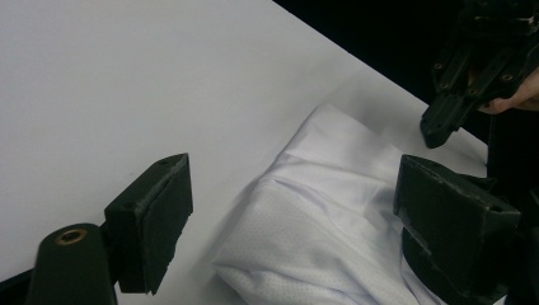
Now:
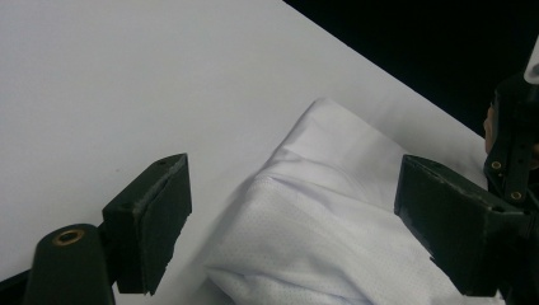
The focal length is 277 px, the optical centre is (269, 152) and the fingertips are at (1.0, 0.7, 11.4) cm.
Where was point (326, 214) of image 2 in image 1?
[326, 214]
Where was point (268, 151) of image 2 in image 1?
[272, 155]
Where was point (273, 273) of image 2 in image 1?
[277, 269]
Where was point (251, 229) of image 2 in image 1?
[255, 228]
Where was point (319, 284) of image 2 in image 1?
[320, 278]
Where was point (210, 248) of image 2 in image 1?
[218, 246]
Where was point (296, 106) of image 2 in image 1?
[299, 112]
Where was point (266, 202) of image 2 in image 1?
[269, 203]
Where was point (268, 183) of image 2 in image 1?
[271, 186]
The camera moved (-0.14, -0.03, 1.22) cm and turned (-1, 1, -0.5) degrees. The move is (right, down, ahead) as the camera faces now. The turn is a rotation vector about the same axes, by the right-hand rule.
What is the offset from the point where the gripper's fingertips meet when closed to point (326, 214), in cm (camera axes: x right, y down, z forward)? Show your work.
Same point in image 1: (326, 214)
Lens distortion: small
With the camera's turn undone = (326, 214) rotated by (1, -1, 0.5) degrees = (320, 209)
Parallax in x = 320 - 326 = -6 px, too small to triangulate
Depth by eye: about 19.6 cm
Right of the camera = (x - centre x) * depth / focal length = (326 - 269) * 19.6 / 277 = 4.0 cm
Down from the camera = (y - centre y) * depth / focal length = (214 - 152) * 19.6 / 277 = 4.4 cm
Offset = (right, down, depth) - fingertips = (4.0, 4.4, 19.6) - (1.0, 0.7, 11.4) = (3.0, 3.7, 8.2) cm
If I closed now, would that point be between the fingertips? no
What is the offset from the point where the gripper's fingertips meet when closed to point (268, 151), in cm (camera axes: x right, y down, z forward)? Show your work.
Same point in image 1: (272, 155)
Lens distortion: small
With the camera's turn undone = (272, 155) rotated by (1, -1, 0.5) degrees = (267, 150)
Parallax in x = 267 - 268 = -1 px, too small to triangulate
Depth by eye: about 21.4 cm
Right of the camera = (x - centre x) * depth / focal length = (268 - 269) * 21.4 / 277 = -0.1 cm
Down from the camera = (y - centre y) * depth / focal length = (151 - 152) * 21.4 / 277 = -0.1 cm
Offset = (right, down, depth) - fingertips = (-0.1, -0.1, 21.4) - (1.0, 0.7, 11.4) = (-1.1, -0.8, 10.0) cm
If I closed now, would that point be between the fingertips? no
